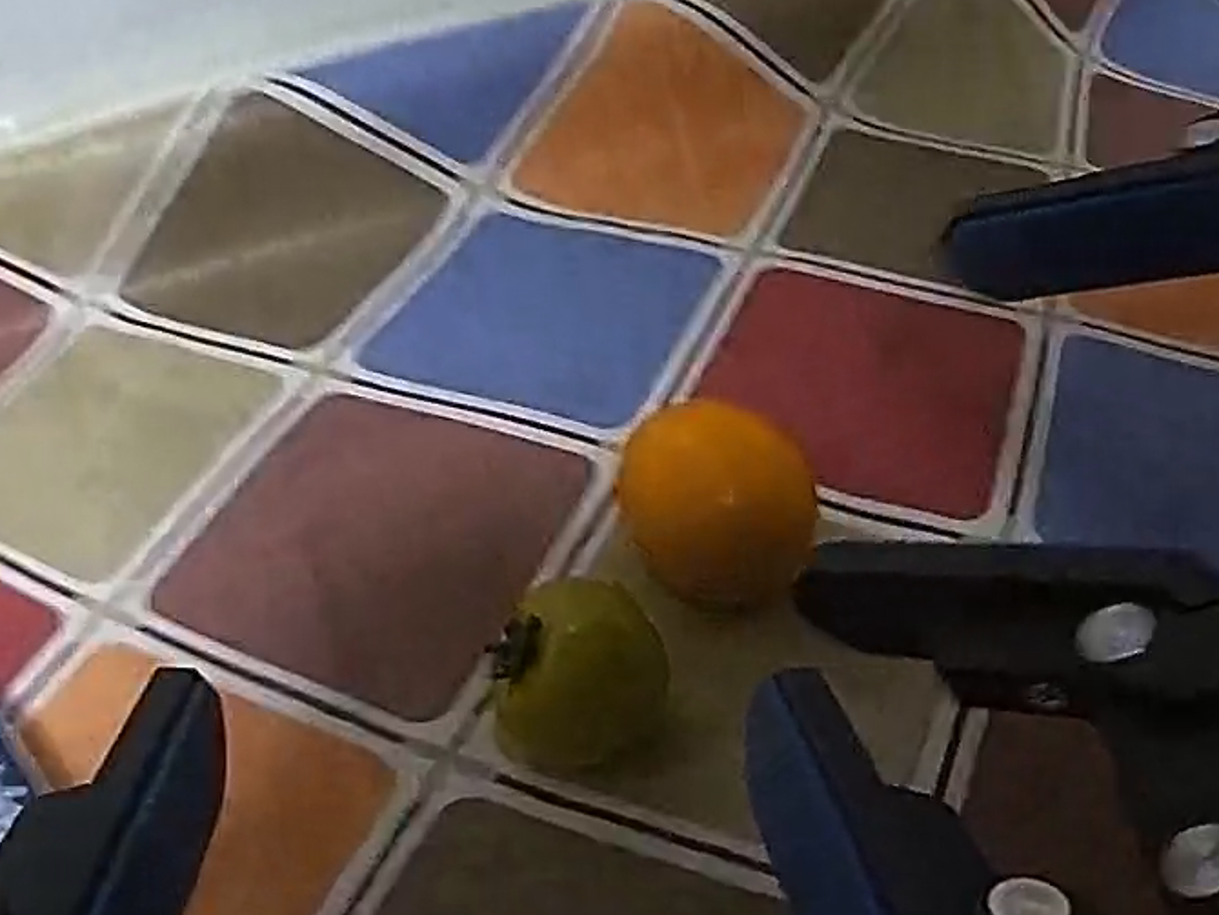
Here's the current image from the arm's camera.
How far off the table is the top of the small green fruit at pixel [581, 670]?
1 inch

